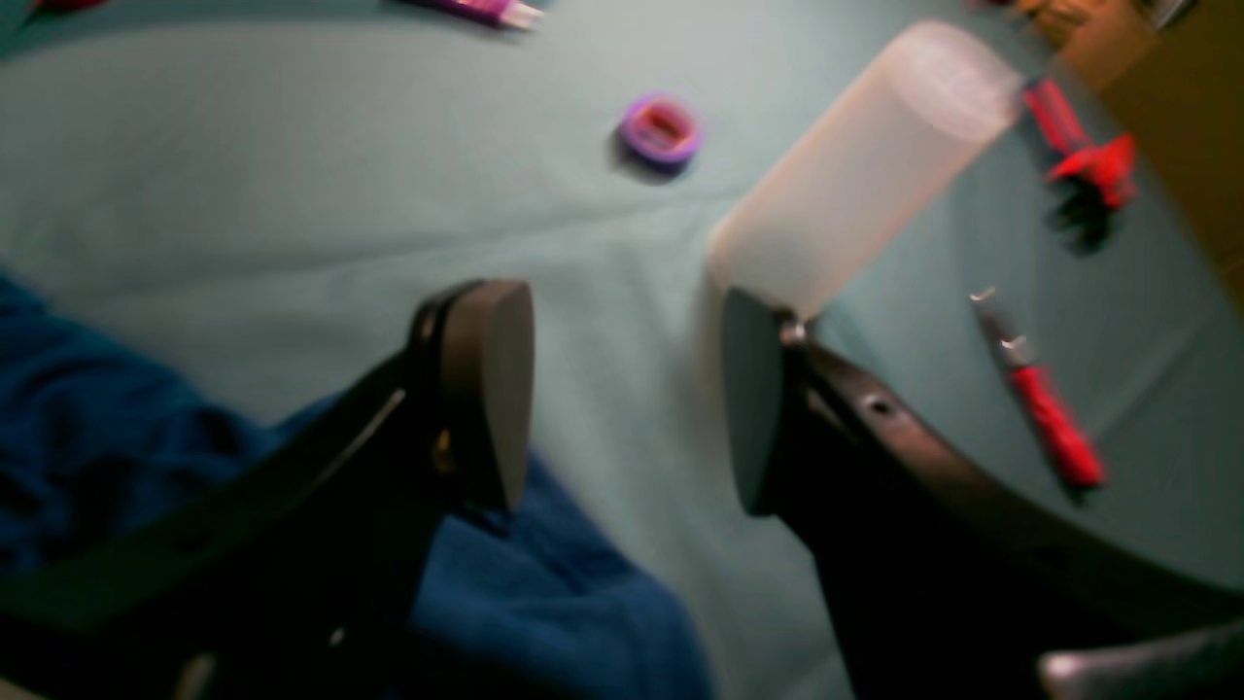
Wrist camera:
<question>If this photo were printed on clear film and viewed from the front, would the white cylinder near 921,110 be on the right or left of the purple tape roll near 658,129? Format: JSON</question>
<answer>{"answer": "right"}</answer>
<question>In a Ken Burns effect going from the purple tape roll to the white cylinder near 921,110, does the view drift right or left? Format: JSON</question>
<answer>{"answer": "right"}</answer>
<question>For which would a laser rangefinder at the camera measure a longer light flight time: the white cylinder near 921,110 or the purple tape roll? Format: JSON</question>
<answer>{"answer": "the purple tape roll"}</answer>
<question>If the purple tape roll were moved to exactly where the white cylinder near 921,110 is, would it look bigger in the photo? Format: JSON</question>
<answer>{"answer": "yes"}</answer>
